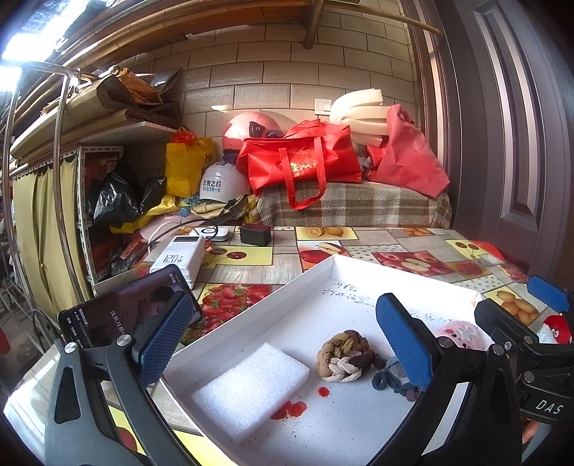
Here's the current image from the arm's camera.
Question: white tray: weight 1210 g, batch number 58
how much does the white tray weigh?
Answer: 1210 g

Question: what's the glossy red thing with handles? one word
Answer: bag

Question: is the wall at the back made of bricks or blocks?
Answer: yes, the back wall has a brick or block pattern.

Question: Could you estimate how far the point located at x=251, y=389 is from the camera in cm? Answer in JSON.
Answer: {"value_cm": 13.6}

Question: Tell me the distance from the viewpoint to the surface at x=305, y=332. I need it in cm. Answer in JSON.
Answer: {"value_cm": 22.9}

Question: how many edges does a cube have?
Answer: a cube has 12 edges.

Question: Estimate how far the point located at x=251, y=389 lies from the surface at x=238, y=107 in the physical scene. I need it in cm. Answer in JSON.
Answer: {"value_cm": 108.8}

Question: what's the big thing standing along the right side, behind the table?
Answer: it's a dark door with raised panels.

